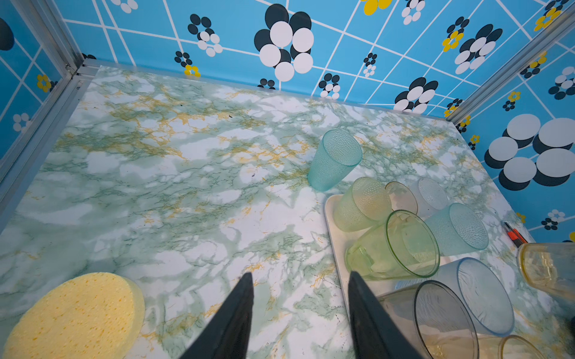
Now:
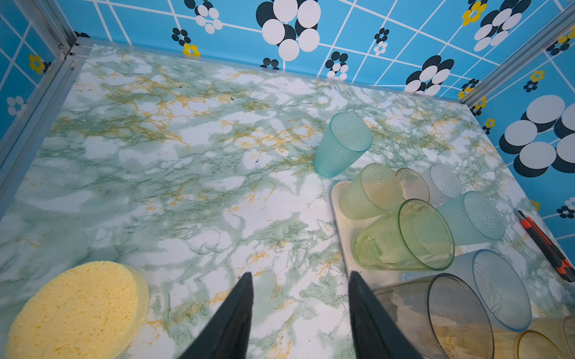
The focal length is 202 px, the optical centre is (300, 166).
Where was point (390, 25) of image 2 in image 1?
[377, 50]
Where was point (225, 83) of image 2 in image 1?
[223, 101]
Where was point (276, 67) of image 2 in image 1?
[272, 87]
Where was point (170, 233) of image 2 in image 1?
[167, 245]
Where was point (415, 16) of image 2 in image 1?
[400, 43]
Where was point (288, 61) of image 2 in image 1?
[283, 81]
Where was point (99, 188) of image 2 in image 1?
[99, 201]
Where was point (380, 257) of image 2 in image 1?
[371, 267]
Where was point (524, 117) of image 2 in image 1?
[505, 133]
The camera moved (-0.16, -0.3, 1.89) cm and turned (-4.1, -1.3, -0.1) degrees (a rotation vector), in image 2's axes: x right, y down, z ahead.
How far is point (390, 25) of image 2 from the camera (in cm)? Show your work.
In image 1: (377, 50)
Lens distortion: small, but non-square pixels can throw off triangulation
Estimated depth: about 52.3 cm
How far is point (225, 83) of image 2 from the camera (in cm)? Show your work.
In image 1: (223, 101)
Lens distortion: small
Corrected for the turn = (223, 101) rotated by (4.1, 1.3, 0.1) degrees = (226, 85)
Shift in y = 85 - 83 = 2 px, too small to triangulate
Estimated depth: about 46.4 cm
